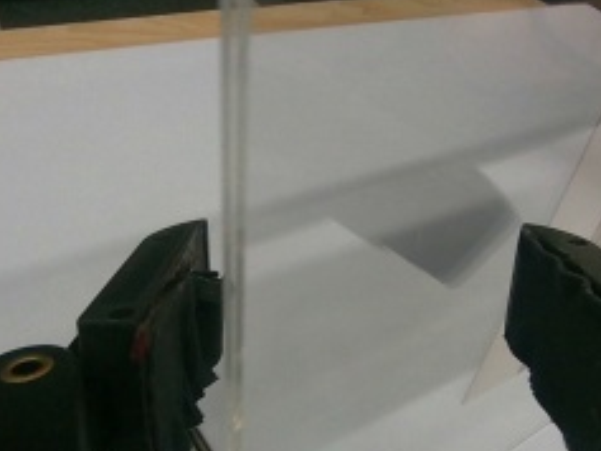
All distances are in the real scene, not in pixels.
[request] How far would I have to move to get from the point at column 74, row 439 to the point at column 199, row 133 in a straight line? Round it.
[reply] I get 25 centimeters.
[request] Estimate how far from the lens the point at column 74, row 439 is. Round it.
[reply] Roughly 6 centimeters from the viewpoint.
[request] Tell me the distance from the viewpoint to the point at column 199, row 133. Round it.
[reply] 30 centimeters or so.
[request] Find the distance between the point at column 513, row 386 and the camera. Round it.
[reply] Its depth is about 22 centimeters.
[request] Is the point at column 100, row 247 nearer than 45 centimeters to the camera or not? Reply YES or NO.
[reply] YES
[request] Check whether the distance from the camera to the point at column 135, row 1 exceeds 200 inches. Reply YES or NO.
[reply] NO
